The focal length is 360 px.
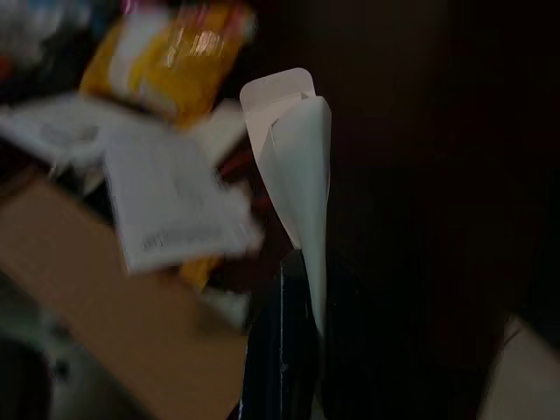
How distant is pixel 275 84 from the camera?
4.95 inches

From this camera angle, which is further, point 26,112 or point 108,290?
point 26,112

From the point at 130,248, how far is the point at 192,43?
134mm

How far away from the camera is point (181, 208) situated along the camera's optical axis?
170 millimetres

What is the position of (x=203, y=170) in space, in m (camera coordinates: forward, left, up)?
(0.201, 0.043, 0.021)

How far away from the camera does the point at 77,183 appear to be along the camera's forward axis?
7.28 inches

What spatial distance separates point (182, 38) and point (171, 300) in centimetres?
15.6

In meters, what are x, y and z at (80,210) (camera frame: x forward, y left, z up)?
(0.166, 0.093, -0.002)

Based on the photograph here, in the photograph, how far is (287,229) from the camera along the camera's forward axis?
0.099m

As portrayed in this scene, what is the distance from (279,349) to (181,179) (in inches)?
5.40

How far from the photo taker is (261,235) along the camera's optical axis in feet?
0.558

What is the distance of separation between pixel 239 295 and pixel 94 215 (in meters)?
0.079

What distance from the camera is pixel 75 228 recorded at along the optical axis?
0.159m

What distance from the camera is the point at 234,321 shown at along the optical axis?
0.143 m

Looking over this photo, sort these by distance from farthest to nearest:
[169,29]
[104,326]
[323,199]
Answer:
1. [169,29]
2. [104,326]
3. [323,199]

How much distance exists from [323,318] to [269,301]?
1.2cm

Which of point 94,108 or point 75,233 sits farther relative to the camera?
point 94,108

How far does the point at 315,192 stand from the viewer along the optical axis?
85 millimetres

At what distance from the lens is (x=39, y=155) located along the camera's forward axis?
0.190m

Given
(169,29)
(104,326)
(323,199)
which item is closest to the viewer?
(323,199)

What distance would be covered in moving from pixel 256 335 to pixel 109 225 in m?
0.120

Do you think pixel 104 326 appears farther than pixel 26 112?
No

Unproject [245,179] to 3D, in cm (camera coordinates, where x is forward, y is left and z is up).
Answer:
(19.6, 1.9, 1.5)
